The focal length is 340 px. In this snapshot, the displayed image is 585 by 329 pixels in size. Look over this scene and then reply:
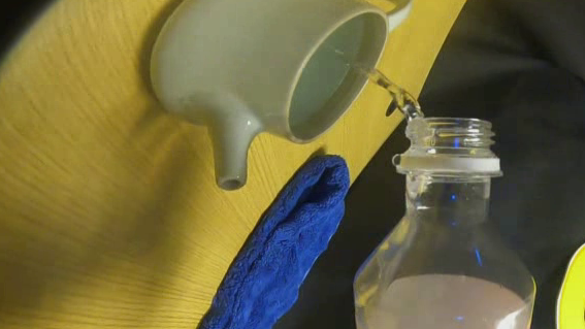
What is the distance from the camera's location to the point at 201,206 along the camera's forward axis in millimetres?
229

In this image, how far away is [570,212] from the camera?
0.528 m

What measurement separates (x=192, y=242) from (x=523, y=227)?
0.602 metres

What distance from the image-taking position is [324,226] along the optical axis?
38.6cm

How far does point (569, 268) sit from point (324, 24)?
687mm

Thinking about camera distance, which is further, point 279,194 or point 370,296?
point 279,194

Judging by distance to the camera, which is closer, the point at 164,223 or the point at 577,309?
the point at 164,223

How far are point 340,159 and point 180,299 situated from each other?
0.824 feet

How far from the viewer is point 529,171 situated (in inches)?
23.46

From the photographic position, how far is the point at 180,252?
0.220 meters

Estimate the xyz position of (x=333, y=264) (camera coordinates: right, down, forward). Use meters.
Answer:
(0.066, 0.190, 0.540)

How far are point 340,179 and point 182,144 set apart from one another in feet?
0.770

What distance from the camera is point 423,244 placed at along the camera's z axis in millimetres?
85

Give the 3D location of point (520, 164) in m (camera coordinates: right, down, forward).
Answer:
(0.486, -0.023, 0.609)

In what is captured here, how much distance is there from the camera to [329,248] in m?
0.559

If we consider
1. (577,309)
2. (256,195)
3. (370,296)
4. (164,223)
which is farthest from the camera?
(577,309)

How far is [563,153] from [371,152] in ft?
1.583

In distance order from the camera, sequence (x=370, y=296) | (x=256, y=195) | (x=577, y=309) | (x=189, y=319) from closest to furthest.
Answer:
(x=370, y=296) < (x=189, y=319) < (x=256, y=195) < (x=577, y=309)

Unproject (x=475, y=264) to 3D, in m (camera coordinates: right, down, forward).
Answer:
(0.048, 0.029, 0.074)

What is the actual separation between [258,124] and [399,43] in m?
0.455

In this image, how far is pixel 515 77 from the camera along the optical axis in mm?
741

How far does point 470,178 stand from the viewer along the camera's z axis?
83mm

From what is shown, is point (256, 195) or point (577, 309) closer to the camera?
point (256, 195)
